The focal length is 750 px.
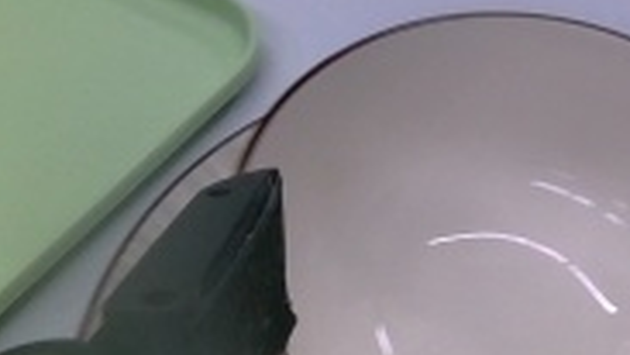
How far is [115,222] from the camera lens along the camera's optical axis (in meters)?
0.24

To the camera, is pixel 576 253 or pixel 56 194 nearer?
pixel 576 253

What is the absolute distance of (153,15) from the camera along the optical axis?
305 mm

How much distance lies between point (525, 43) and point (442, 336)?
0.263 feet

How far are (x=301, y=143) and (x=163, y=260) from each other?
0.09m

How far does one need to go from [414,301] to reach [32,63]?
0.18 meters

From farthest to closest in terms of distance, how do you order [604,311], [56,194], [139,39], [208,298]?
[139,39]
[56,194]
[604,311]
[208,298]

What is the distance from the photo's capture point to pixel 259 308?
9.4 centimetres

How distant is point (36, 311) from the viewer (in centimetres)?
22.8

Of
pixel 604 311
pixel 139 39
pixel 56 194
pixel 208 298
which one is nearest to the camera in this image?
pixel 208 298

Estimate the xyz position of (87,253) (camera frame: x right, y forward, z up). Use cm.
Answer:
(-6.7, 23.9, -2.3)

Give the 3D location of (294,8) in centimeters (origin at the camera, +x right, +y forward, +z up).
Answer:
(-0.7, 30.5, 6.8)

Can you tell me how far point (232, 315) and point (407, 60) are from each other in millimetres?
110

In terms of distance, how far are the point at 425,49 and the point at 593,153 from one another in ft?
0.16

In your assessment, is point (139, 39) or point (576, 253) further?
point (139, 39)

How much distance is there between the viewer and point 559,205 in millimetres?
192

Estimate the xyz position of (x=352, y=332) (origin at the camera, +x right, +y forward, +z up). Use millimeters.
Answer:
(10, 195, -40)

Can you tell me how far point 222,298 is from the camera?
0.265ft

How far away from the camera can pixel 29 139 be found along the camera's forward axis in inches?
10.64

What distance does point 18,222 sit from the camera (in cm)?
24.8

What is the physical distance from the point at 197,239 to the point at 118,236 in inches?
6.35

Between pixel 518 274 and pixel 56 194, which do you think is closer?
pixel 518 274

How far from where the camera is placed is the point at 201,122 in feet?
0.86
